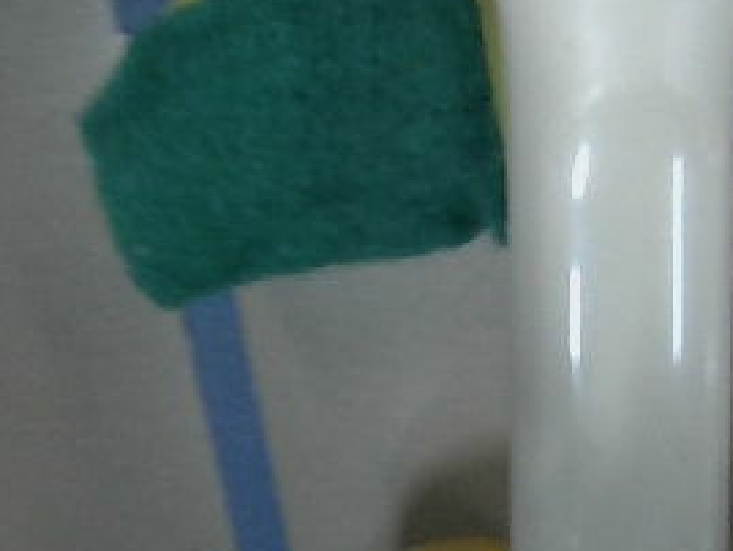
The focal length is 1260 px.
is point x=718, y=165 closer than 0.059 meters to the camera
No.
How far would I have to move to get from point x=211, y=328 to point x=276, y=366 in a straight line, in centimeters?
About 1.2 centimeters.
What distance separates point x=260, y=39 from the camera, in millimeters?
About 159 millimeters.
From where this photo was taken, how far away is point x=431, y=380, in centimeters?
About 20.5 centimeters.
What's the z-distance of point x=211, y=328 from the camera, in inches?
About 8.4 inches.
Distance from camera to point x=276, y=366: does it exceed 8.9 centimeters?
Yes.
